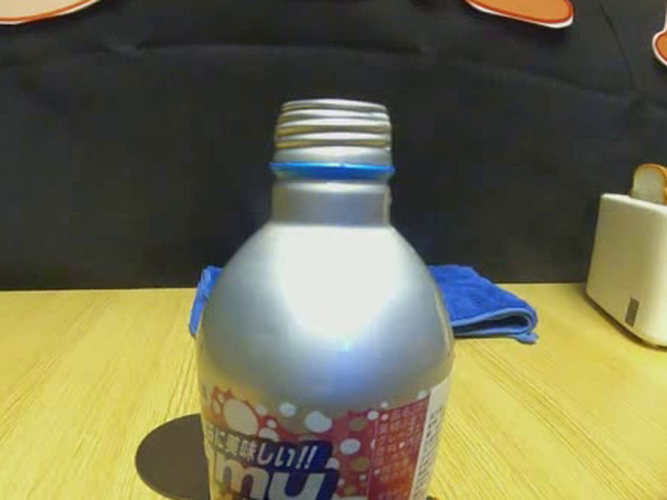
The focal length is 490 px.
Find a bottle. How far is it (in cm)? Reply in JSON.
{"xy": [322, 330], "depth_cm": 9.1}
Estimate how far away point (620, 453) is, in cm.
25.1
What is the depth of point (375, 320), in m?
0.092
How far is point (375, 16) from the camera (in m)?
0.424
